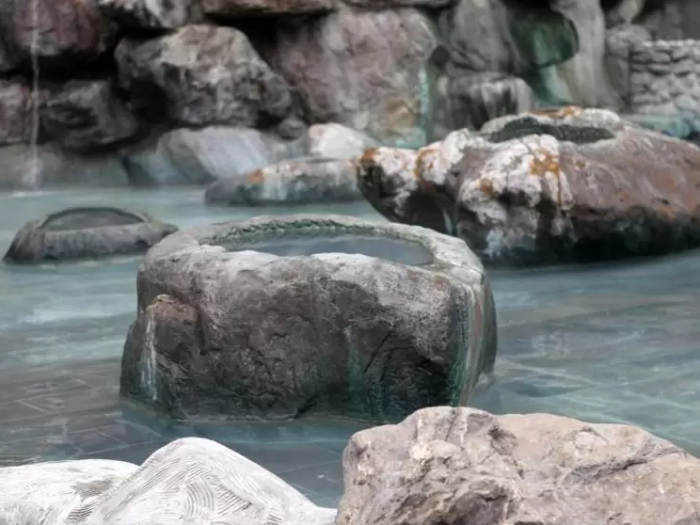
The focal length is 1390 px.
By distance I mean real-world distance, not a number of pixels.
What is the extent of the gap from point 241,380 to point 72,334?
1551 millimetres

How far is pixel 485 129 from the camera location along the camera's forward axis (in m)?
8.17

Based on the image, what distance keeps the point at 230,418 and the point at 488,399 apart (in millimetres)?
851

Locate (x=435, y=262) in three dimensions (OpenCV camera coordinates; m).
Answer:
(0.28, 0.00, 4.63)

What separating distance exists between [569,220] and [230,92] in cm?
634

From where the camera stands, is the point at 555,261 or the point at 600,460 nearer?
the point at 600,460

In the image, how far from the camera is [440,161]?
25.0ft

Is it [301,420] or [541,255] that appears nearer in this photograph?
[301,420]

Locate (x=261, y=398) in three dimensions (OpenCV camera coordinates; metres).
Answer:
(-0.28, 0.43, 4.40)

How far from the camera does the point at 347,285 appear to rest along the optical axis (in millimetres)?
4307

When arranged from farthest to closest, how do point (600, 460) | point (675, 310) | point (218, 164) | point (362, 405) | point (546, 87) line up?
point (546, 87)
point (218, 164)
point (675, 310)
point (362, 405)
point (600, 460)

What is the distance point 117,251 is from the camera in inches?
306

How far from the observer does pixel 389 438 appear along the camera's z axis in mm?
2204

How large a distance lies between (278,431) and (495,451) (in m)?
2.18

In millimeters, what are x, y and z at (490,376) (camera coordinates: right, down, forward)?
(488, 397, 4850)

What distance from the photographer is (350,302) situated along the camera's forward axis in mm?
4315

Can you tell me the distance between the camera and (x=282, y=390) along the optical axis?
4.38m

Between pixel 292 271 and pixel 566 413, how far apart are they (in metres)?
0.97

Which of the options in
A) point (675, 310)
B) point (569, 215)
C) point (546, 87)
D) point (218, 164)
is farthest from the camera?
point (546, 87)

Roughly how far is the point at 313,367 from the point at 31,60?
9.53 metres

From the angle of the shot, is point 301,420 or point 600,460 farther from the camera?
point 301,420

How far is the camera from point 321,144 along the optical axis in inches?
497

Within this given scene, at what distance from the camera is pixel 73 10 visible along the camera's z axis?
1302 cm
